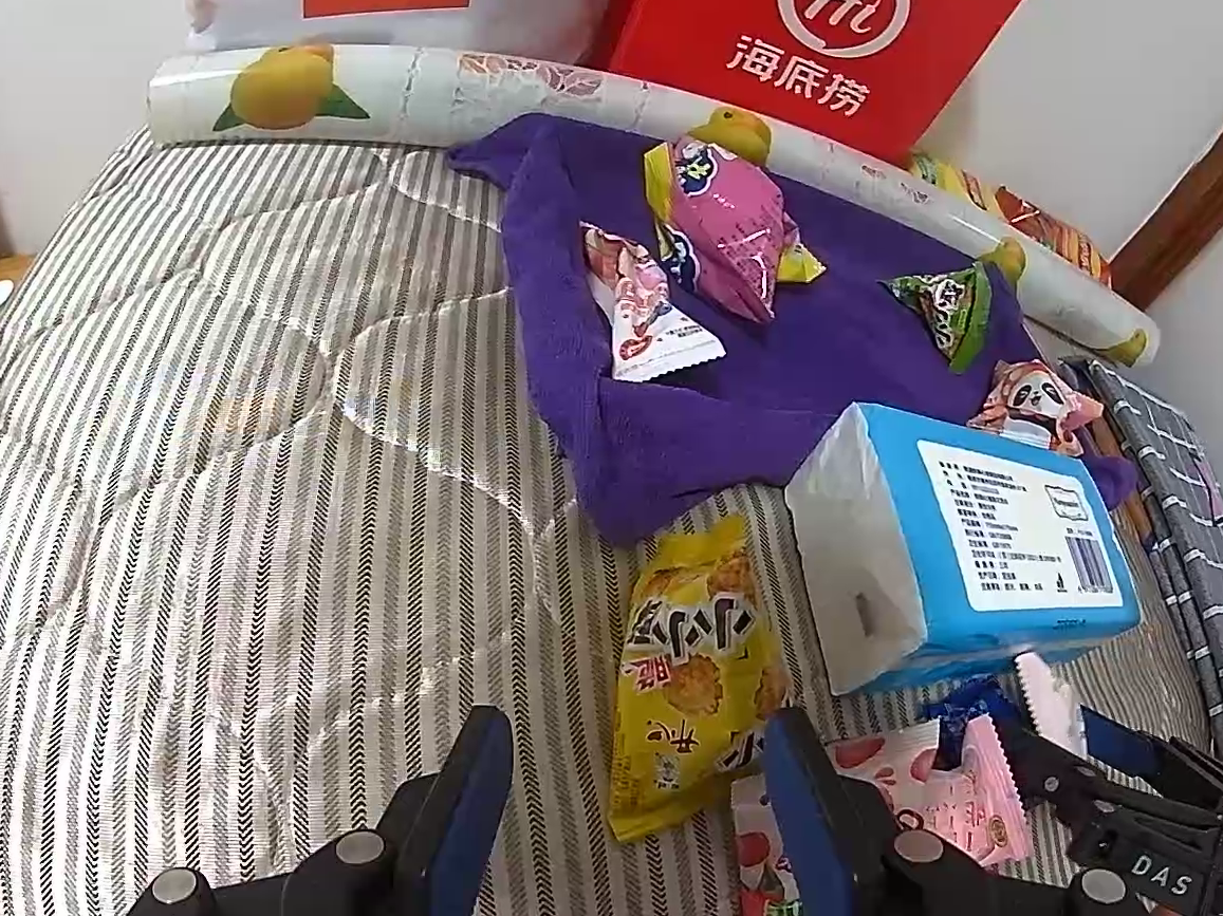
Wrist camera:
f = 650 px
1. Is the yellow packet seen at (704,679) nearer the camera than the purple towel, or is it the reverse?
the yellow packet
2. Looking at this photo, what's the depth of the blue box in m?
roughly 0.190 m
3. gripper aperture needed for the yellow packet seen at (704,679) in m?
roughly 0.045 m
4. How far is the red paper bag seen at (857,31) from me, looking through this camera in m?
roughly 0.285 m
